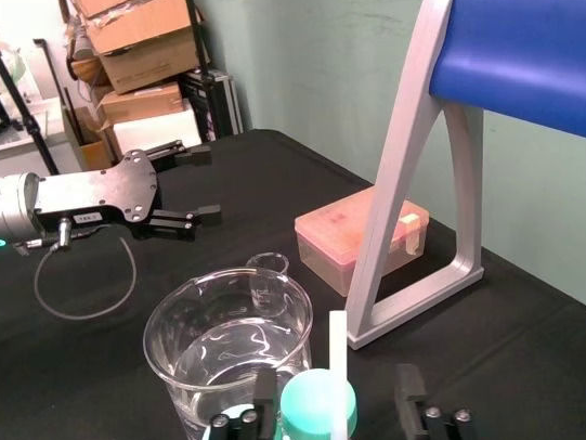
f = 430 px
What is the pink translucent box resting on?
The black tabletop
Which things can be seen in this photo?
There is a glass beaker, a teal round object, a white strip, a pink box, a grey stand with a blue part, another robot gripper and some cardboard boxes.
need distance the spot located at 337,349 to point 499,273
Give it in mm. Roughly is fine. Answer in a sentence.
The distance of the spot located at 337,349 from point 499,273 is about 314 millimetres.
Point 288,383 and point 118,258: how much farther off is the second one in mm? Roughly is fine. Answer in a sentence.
The front-to-back separation from point 288,383 back to point 118,258 is 316 millimetres.
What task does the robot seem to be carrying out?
It seems to be handling labware around a clear glass beaker.
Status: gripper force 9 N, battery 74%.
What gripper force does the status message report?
The reported gripper force is 9 N.
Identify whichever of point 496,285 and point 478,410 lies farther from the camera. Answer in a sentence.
Of point 496,285 and point 478,410, the more distant from the viewpoint is point 496,285.
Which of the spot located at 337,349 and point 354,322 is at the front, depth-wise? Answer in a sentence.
Between the spot located at 337,349 and point 354,322, the one that comes first in depth is the spot located at 337,349.
